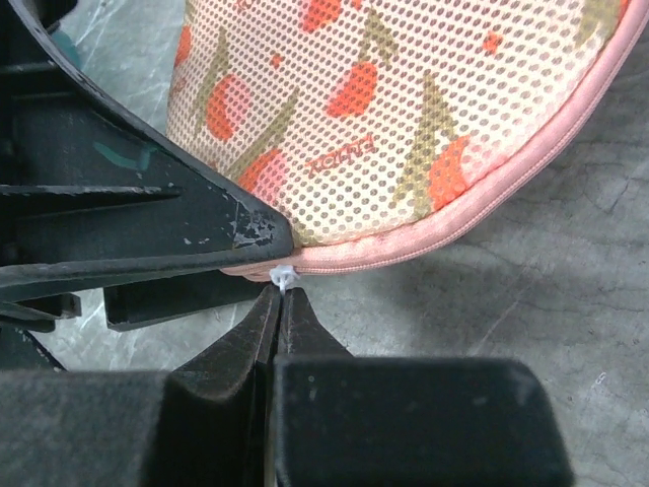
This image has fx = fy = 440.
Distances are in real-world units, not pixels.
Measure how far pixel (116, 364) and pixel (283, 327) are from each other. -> about 20.2 cm
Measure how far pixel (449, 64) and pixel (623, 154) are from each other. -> about 6.7 cm
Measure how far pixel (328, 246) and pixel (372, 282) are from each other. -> about 5.5 cm
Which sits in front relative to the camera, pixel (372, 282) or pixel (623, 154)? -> pixel (623, 154)
